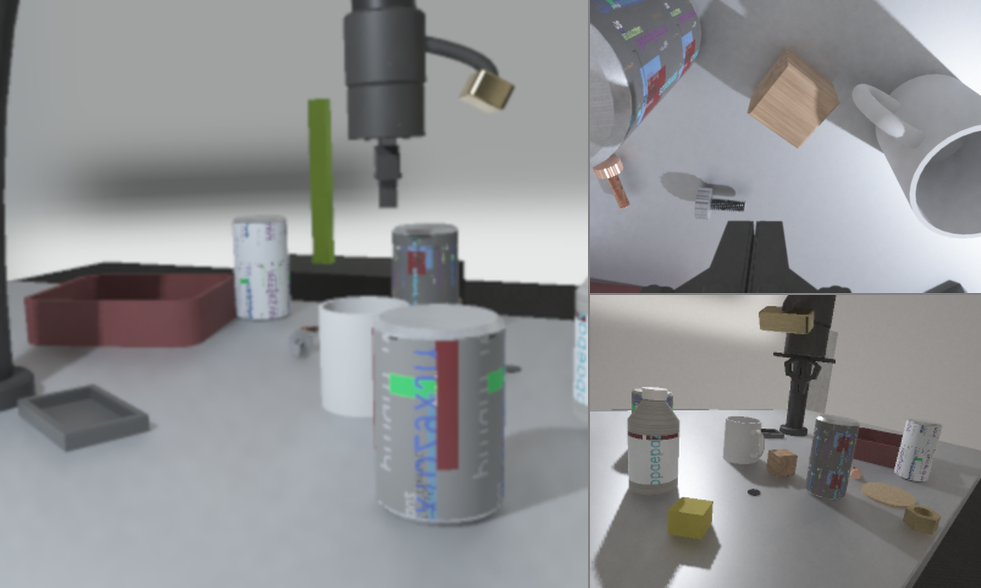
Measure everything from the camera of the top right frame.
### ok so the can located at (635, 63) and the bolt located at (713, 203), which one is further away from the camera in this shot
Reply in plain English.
The bolt is more distant.

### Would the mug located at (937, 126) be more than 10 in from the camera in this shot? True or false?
False.

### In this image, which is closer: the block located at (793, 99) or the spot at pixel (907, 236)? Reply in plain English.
Should be the block located at (793, 99).

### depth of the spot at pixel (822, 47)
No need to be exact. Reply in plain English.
Approximately 9 in.

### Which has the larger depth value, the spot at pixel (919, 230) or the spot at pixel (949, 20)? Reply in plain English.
The spot at pixel (919, 230) is more distant.

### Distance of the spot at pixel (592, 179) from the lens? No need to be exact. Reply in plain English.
It's 11 in away.

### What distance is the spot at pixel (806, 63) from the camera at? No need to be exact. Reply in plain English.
About 9 in.

